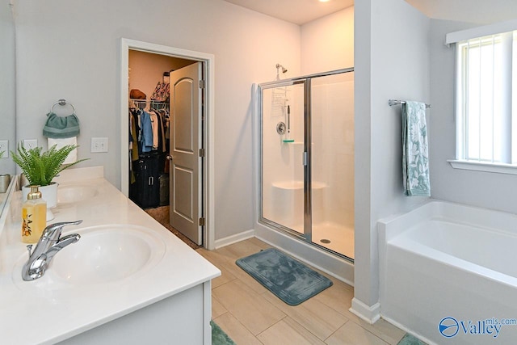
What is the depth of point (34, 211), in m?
1.081
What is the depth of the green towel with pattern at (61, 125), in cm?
211.8
